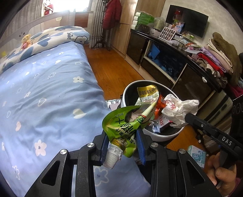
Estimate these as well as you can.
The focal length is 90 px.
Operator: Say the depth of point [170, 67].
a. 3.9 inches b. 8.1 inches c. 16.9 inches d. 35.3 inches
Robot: d
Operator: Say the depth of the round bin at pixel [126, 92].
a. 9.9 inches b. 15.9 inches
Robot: a
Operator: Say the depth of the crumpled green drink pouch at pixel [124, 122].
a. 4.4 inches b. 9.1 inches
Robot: a
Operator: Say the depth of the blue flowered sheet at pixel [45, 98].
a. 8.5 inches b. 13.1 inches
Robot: a
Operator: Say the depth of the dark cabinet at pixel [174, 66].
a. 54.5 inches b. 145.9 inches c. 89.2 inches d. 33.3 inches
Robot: d
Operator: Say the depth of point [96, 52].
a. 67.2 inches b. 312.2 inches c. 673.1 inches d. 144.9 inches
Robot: a
